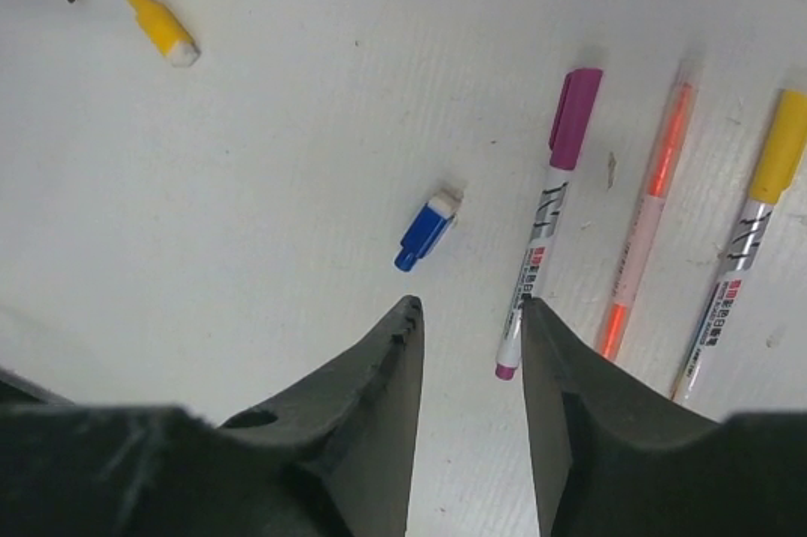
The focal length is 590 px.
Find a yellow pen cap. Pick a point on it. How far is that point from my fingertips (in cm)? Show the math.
Where the fingertips would meet: at (472, 309), depth ≈ 14.9 cm
Yellow pen cap: at (788, 137), depth ≈ 21.7 cm
Forward = object depth - fingertip depth = 21.7 - 14.9 = 6.8 cm
Right of the fingertips ≈ 11.7 cm
Down from the fingertips ≈ -5.6 cm
Straight-line distance = √(forward² + right² + down²) = √(6.8² + 11.7² + (-5.6)²) = 14.6 cm
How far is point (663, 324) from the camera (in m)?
0.252
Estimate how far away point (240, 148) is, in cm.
28.9
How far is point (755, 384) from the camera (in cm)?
24.7
